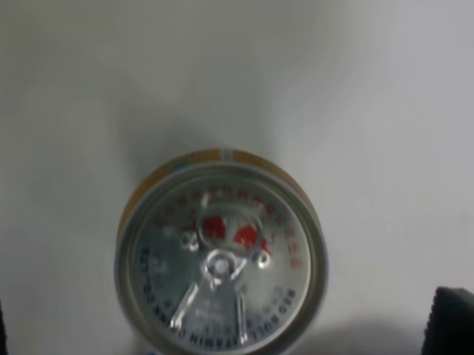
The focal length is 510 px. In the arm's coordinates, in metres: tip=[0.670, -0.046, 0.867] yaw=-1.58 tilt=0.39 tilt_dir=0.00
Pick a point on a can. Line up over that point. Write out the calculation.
Can: pixel (221, 269)
Going straight down, the gripper lands at: (212, 306)
Gap right in the picture: about 0.003 m
Gap up in the picture: about 0.010 m
Picture right, in the arm's axes = (cos(yaw), sin(yaw)) = (cos(-1.58), sin(-1.58)) = (-0.009, -1.000)
Picture up, in the arm's axes = (-sin(yaw), cos(yaw)) = (1.000, -0.009)
Move = gap right * picture right + gap up * picture up = 0.003 * (-0.009, -1.000) + 0.010 * (1.000, -0.009) = (0.010, -0.003) m
Goal = tip + move = (0.670, -0.046) + (0.010, -0.003) = (0.680, -0.049) m
Length of the move = sqrt(0.010^2 + (-0.003)^2) = 0.010 m
Already lined up (within 0.02 m)? 0.010 < 0.02, so yes
